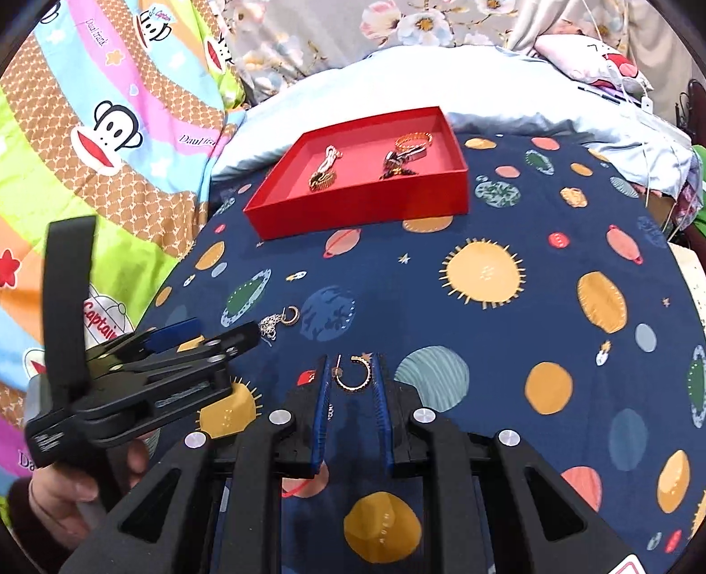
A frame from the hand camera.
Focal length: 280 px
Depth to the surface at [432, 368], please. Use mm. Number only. 172
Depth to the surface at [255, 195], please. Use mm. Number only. 309
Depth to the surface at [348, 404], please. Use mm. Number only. 174
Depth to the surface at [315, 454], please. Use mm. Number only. 65
